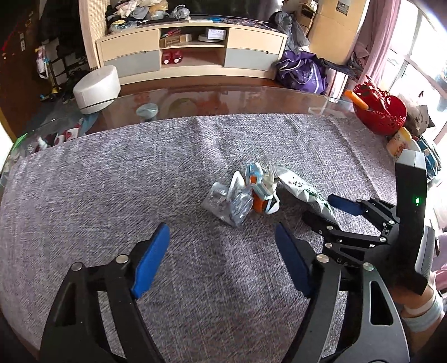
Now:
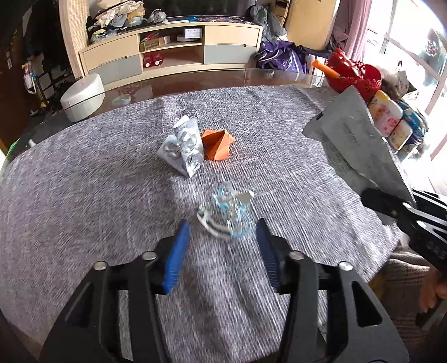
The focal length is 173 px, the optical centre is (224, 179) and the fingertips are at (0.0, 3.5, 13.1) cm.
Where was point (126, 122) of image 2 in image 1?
[157, 144]
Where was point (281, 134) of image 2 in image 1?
[318, 178]
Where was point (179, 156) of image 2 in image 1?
[226, 207]
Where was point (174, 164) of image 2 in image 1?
[221, 215]
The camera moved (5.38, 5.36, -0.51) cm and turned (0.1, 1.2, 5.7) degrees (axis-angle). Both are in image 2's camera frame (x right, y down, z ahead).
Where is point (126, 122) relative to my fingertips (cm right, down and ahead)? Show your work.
Match in image 1: (157, 144)
Lens distortion: too large to triangulate
Estimated depth ≈ 23.8 cm
Right of the camera ≈ -16.0 cm
Down from the camera ≈ -9.4 cm
From the fingertips = (right, down, depth) − fingertips = (-16.0, -9.4, 23.8) − (0.0, 3.5, 13.1) = (-16.0, -12.9, 10.7) cm
If I closed now, would that point be between the fingertips? no
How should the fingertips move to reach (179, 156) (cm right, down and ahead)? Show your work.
Match in image 1: (226, 207)
Lens distortion: small
Corrected for the turn = (226, 207) rotated by (-0.1, -1.2, -5.7) degrees = (225, 207)
Parallax in y = 207 − 156 = 51 px
Pixels from centre = 207 − 179 = 28 px
Depth = (focal length × move down − pixels from centre × move ahead) / parallax = (173 × 5.36 − 28 × (-0.51)) / 51 = (927.28 − (-14.28)) / 51 = 941.56 / 51 = 18.5 cm
Right of the camera ≈ -4.9 cm
Down from the camera ≈ -2.6 cm
From the fingertips = (right, down, depth) − fingertips = (-4.9, -2.6, 18.5) − (0.0, 3.5, 13.1) = (-4.9, -6.1, 5.4) cm
If I closed now, would that point be between the fingertips? no
